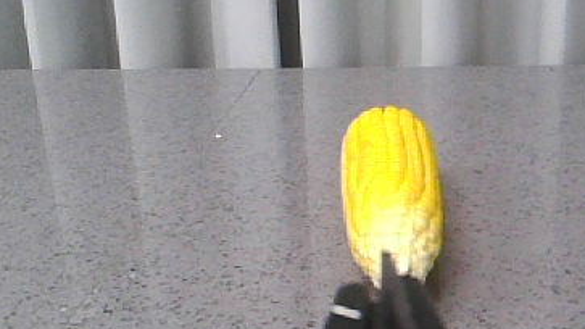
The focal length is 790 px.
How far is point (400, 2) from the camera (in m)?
0.738
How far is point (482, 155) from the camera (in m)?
0.515
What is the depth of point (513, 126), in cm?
57.3
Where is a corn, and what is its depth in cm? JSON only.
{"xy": [390, 171], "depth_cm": 36.7}
